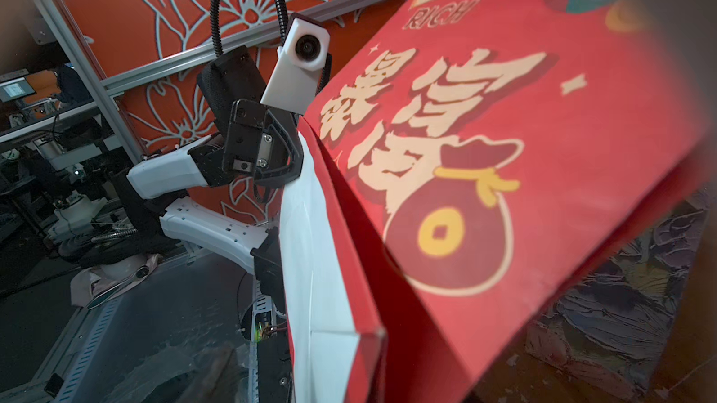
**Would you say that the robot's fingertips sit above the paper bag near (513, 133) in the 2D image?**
no

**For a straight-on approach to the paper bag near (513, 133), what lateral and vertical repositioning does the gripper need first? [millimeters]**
43 mm right, then 66 mm up

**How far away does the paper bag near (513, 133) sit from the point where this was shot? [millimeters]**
71 mm

